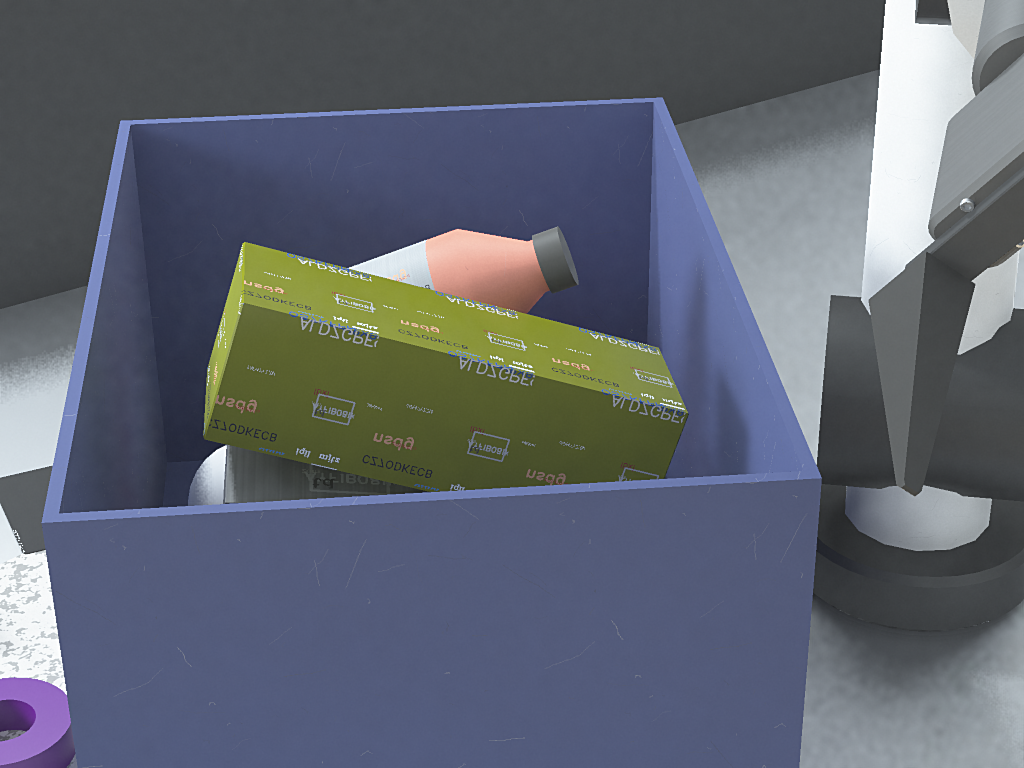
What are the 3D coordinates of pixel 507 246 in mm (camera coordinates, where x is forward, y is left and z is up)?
(982, 2, 66)

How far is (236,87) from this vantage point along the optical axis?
1.435m

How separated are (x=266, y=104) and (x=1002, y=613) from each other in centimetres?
65.6

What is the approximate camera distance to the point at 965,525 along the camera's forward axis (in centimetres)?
107.7

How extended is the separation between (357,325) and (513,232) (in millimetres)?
311

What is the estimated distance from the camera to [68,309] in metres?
1.403

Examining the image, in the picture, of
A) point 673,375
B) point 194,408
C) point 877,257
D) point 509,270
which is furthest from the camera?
point 194,408

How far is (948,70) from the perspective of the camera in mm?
993

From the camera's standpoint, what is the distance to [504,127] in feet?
3.729

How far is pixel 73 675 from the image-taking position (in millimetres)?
810

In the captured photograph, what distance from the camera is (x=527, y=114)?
1134mm

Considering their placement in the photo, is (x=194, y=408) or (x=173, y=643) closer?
(x=173, y=643)

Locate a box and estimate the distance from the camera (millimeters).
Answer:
(429, 384), 880 millimeters

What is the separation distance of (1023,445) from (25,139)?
0.699 meters

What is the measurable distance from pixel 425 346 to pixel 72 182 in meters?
0.596

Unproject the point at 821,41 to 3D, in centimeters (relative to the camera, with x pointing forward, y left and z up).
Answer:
(173.1, -26.2, 29.0)

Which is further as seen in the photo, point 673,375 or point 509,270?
point 673,375

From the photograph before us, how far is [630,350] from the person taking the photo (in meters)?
0.950
